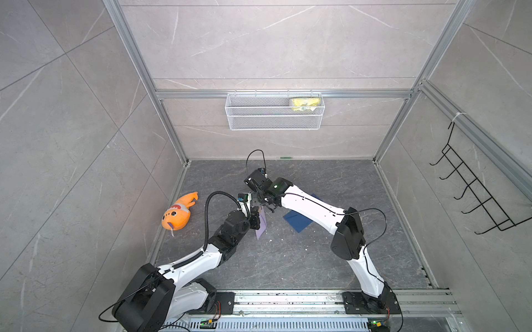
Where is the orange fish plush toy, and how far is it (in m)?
(176, 217), 0.883 m
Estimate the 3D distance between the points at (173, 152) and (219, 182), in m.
0.323
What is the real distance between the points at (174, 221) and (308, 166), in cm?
76.3
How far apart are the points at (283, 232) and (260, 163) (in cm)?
45.3
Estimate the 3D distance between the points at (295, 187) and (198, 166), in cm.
78.4
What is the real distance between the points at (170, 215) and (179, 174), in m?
0.410
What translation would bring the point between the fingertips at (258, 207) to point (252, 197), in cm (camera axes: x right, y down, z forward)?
-1.7, -4.9, -7.4
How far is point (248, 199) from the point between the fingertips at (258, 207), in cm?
12.1
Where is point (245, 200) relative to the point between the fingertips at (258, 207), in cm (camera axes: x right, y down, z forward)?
-3.7, -4.3, -12.2
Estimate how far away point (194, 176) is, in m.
1.150
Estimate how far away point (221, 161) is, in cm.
122.8
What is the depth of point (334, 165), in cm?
120.5
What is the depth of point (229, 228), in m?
0.632
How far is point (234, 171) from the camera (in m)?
1.177
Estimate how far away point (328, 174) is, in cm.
116.0
